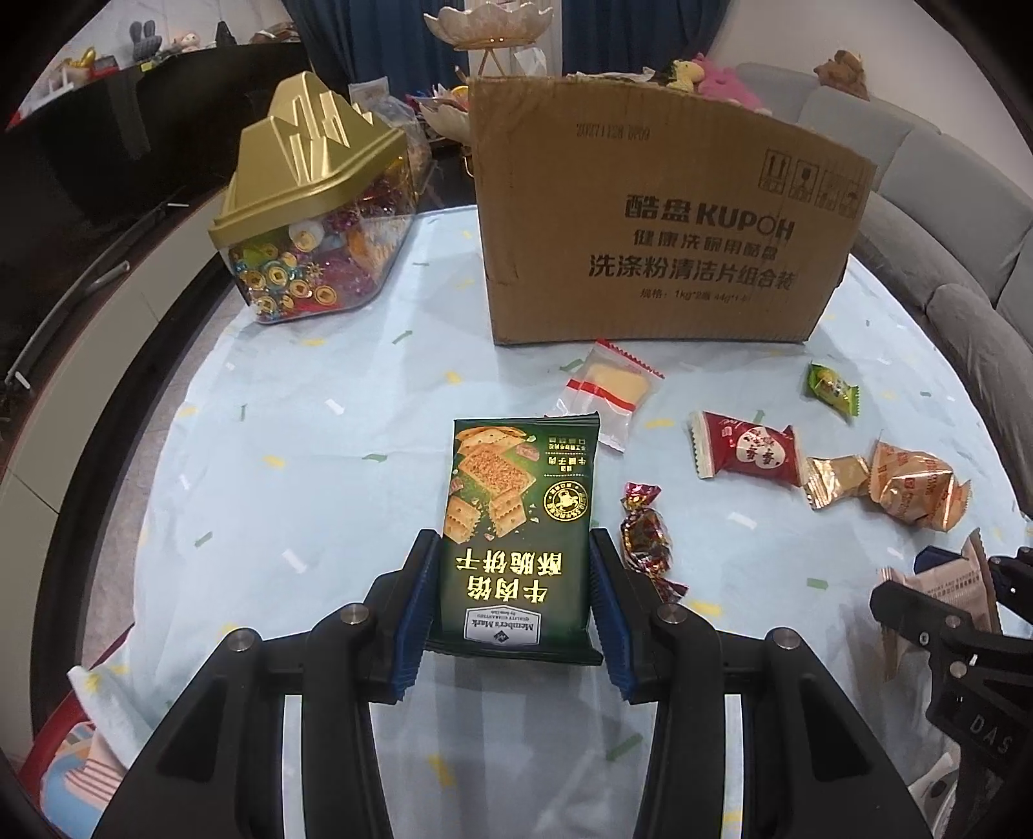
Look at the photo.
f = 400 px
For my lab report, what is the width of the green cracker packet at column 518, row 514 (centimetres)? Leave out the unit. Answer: 4.2
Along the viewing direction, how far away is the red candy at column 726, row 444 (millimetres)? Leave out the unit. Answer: 169
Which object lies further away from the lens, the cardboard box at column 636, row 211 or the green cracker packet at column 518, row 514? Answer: cardboard box
